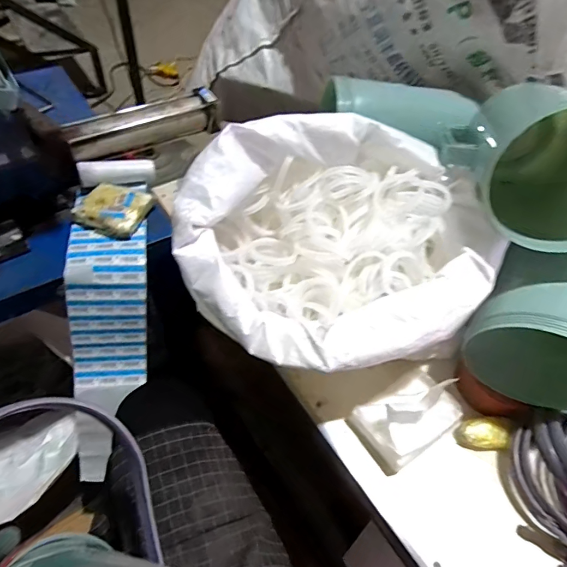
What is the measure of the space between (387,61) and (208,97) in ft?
1.246

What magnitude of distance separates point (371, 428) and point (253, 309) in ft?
0.732

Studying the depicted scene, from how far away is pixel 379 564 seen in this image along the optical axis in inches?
27.20

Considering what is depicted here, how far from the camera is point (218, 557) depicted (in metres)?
0.436

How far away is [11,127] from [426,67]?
75.1cm

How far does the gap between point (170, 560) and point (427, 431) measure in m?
0.330

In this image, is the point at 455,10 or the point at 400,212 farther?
the point at 455,10

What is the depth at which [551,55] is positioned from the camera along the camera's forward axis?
0.701 metres

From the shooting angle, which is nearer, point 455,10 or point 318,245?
point 318,245

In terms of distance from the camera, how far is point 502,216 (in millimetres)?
727

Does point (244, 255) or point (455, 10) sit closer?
point (244, 255)

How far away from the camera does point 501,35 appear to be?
0.734m

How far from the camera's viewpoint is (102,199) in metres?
0.645

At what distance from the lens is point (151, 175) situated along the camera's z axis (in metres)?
0.719

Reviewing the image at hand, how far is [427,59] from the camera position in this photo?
33.26 inches

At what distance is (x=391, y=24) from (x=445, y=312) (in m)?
0.615

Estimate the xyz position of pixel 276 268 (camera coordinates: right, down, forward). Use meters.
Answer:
(-0.009, -0.019, 0.552)

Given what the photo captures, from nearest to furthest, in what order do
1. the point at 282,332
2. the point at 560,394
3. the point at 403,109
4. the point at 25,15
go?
1. the point at 282,332
2. the point at 560,394
3. the point at 403,109
4. the point at 25,15

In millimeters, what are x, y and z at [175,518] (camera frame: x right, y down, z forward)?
(-117, 253, 445)

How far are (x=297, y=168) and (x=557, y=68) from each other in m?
0.492

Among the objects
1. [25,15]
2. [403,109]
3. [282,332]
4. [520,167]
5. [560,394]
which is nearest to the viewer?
[282,332]

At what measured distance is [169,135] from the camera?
75.5 centimetres

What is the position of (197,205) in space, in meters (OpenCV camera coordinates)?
(-0.099, -0.089, 0.481)
